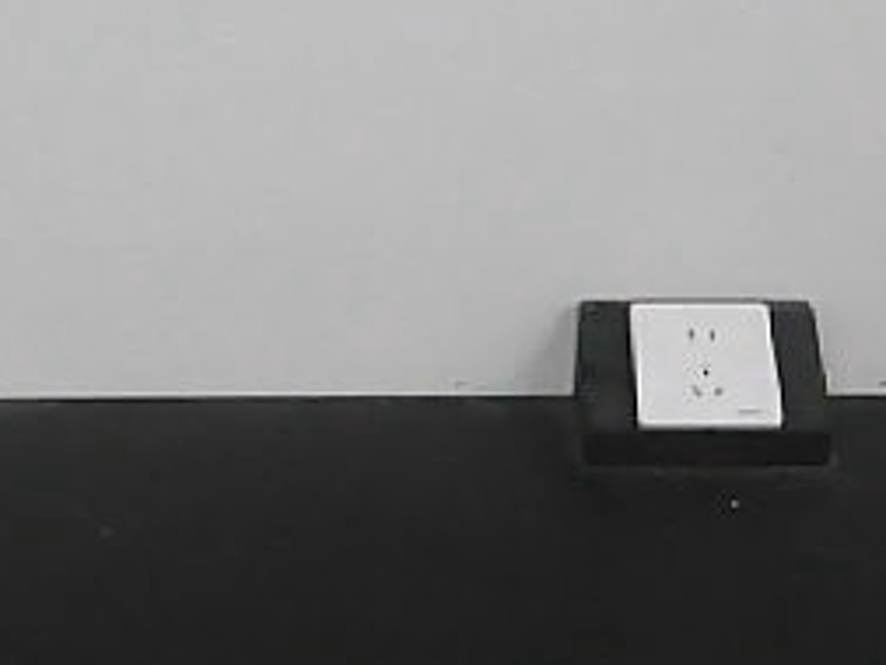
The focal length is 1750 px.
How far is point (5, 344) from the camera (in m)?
1.083
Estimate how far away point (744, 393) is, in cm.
102.1
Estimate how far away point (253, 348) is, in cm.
109.1
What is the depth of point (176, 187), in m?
1.047
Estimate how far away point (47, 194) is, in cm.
103.9
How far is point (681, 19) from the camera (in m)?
1.002
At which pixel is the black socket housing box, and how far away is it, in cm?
(660, 383), 102.6 cm
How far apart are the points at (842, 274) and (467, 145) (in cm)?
24.4
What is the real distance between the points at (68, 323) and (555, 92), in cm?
33.3
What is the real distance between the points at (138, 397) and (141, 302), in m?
0.063
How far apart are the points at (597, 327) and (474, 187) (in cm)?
11.5
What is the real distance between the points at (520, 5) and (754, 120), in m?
0.155
